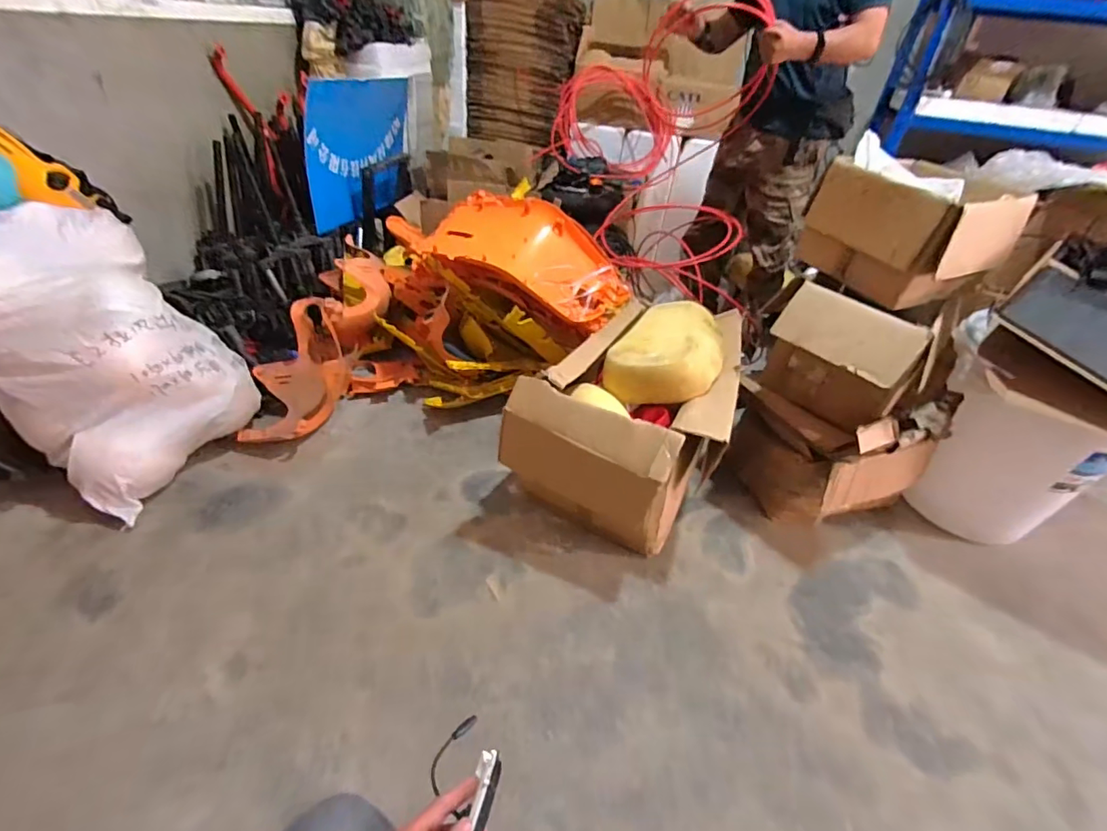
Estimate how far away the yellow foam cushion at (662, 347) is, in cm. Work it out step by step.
Endpoints: (603, 363), (723, 362)
True span ≈ 30.8 cm
Span in the image = √((723 − 603)² + (363 − 362)²) = 120 px
Focal length ≈ 490 px
Depth = focal length × true span / span in the image = 490 × 30.8 / 120 = 125.8 cm
